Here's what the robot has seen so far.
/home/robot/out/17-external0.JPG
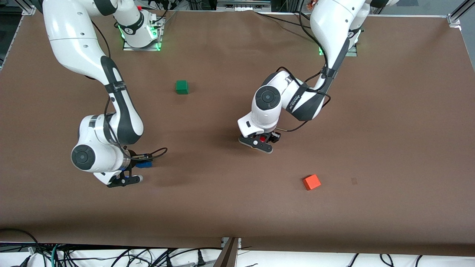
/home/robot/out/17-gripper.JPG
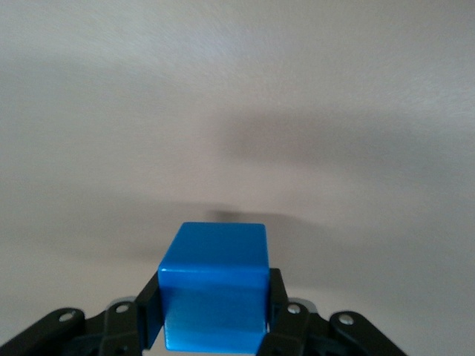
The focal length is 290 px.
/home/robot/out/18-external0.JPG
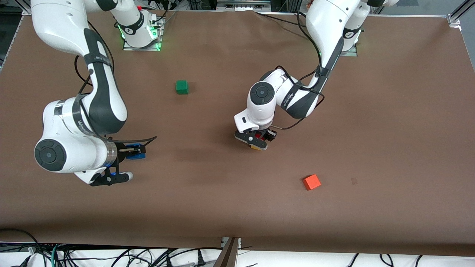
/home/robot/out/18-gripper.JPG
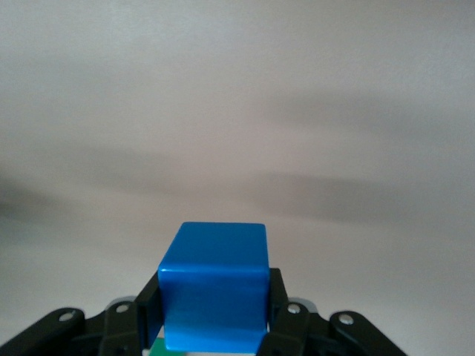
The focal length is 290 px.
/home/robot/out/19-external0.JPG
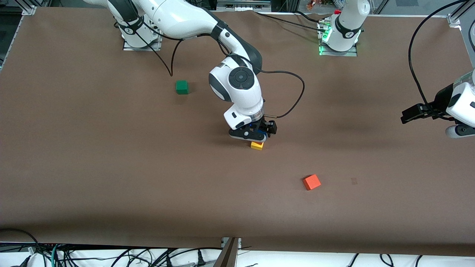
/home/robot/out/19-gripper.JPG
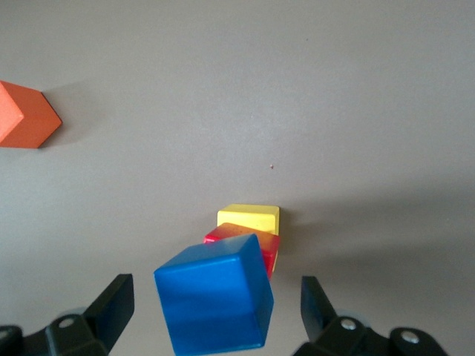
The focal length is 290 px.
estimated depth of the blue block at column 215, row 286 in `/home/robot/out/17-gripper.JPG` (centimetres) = 12.7
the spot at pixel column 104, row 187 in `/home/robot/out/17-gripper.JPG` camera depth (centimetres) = 20.1
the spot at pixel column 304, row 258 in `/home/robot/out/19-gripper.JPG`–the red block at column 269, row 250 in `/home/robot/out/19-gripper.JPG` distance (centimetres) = 9.0
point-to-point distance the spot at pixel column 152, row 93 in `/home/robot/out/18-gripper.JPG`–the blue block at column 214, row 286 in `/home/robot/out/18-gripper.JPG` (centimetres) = 25.4
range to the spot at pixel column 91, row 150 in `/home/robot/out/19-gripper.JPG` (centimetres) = 32.5
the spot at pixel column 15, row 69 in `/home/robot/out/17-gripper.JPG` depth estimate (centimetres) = 18.3
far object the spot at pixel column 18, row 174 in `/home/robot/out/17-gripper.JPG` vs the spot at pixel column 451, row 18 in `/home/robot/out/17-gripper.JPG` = spot at pixel column 18, row 174 in `/home/robot/out/17-gripper.JPG`
